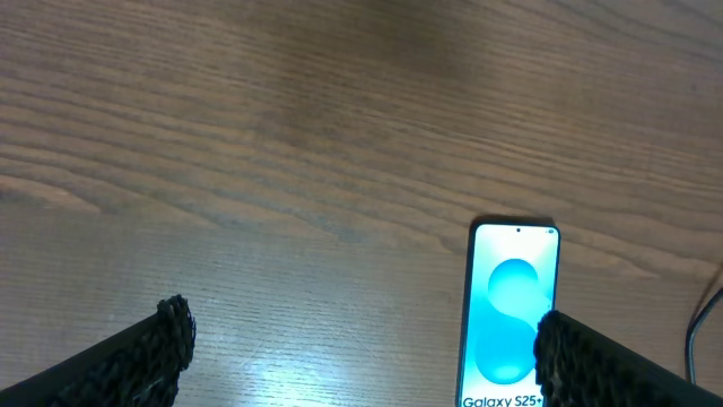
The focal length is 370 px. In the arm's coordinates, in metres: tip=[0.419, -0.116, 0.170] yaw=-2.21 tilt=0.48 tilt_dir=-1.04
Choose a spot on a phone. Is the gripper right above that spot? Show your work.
Phone: pixel (513, 252)
Going straight down, the gripper lands at: (315, 245)
Error right in the image ≈ 0.154 m
Error up in the image ≈ -0.008 m
Image right, in the arm's axes = (cos(yaw), sin(yaw)) = (cos(-2.21), sin(-2.21)) = (-0.597, -0.803)
Image up, in the arm's axes = (-sin(yaw), cos(yaw)) = (0.803, -0.597)
Move = error right × image right + error up × image up = 0.154 × (-0.597, -0.803) + (-0.008) × (0.803, -0.597) = (-0.098, -0.119) m
Target = tip + move = (0.419, -0.116) + (-0.098, -0.119) = (0.321, -0.235) m
Length of the move = √((-0.098)² + (-0.119)²) = 0.154 m
Lined up (within 0.02 m)? 0.154 ≥ 0.02, so no
